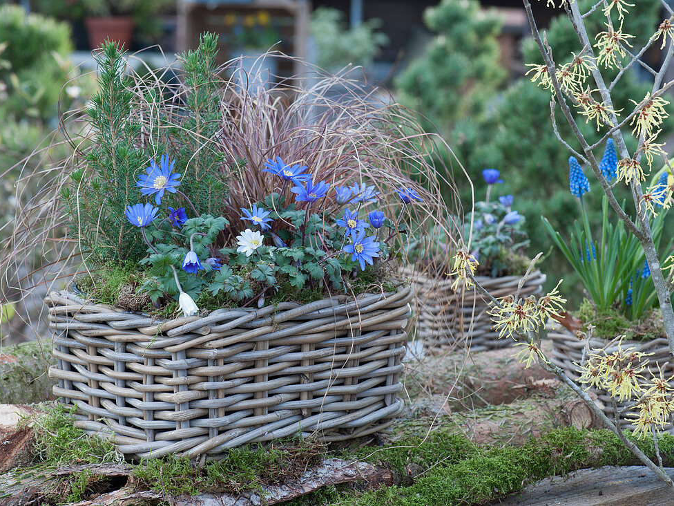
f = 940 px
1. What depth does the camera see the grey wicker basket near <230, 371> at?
About 95.0 cm.
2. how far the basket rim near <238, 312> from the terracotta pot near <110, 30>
About 322.7 cm.
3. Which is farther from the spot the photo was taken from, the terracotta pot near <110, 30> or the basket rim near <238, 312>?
The terracotta pot.
